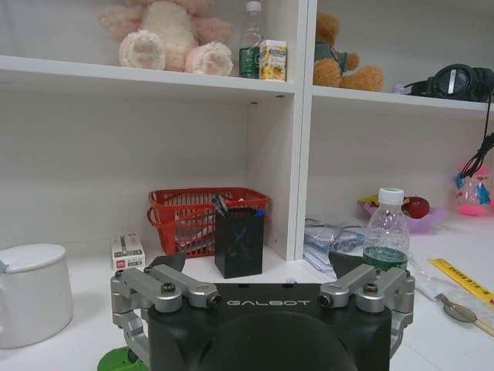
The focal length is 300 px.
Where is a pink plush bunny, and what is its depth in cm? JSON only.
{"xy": [172, 21], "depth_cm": 55.9}
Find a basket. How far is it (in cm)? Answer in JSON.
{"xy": [182, 216], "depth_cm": 57.7}
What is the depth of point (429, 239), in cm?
76.4
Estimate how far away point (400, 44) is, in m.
0.915
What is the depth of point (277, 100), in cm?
62.3
